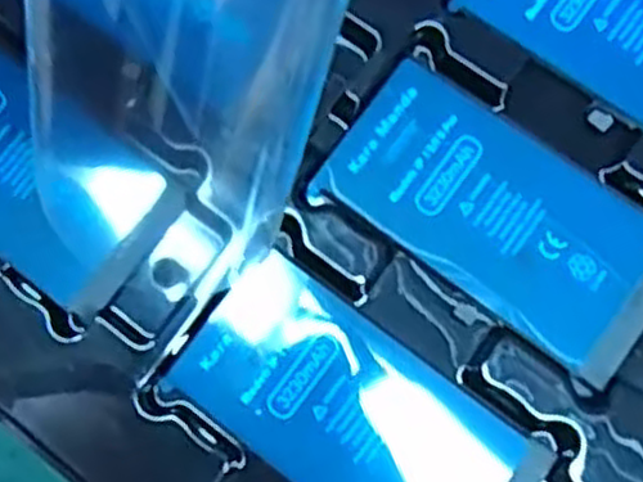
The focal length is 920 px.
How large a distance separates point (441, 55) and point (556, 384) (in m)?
0.087

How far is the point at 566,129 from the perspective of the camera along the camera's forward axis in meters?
0.243

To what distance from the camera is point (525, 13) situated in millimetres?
245

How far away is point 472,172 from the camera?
0.781 ft

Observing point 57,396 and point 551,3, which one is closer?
point 57,396

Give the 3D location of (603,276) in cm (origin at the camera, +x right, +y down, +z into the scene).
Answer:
(6.8, 0.8, 23.4)

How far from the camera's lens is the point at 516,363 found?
0.233 metres

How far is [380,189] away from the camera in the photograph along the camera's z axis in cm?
23.7

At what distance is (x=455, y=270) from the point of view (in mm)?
235

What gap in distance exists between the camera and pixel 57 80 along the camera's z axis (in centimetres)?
23.6

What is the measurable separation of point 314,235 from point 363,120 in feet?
0.111

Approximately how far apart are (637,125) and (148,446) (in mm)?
147

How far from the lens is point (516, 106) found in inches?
9.60

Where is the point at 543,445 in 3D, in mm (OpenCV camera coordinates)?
(52, 48, 231)

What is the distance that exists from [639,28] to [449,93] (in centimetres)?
5.2

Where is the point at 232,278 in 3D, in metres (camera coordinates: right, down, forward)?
(-0.023, 0.009, 0.233)

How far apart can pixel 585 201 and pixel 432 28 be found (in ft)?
0.192

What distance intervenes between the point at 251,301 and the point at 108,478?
5.5 cm

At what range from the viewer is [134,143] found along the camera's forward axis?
0.237 meters
